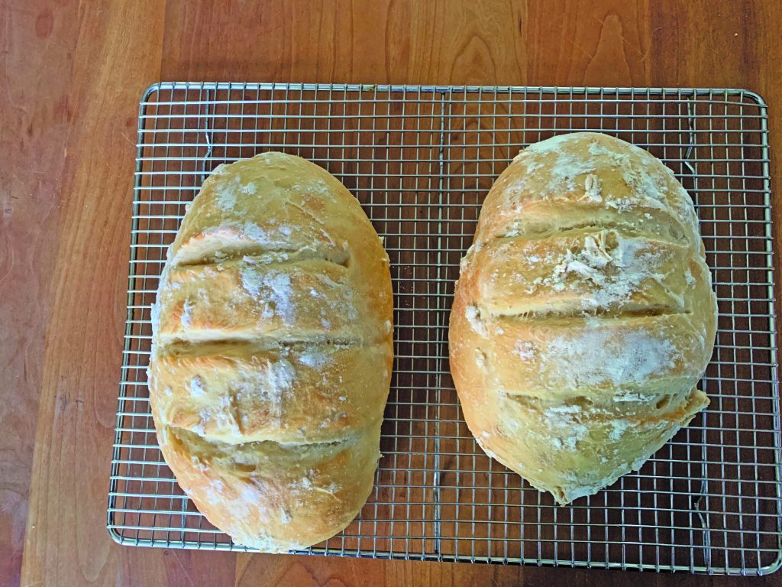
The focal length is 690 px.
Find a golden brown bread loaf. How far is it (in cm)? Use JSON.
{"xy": [274, 353], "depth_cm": 42.7}
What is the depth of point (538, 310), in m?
0.428
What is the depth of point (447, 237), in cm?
52.6
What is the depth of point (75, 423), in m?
0.541
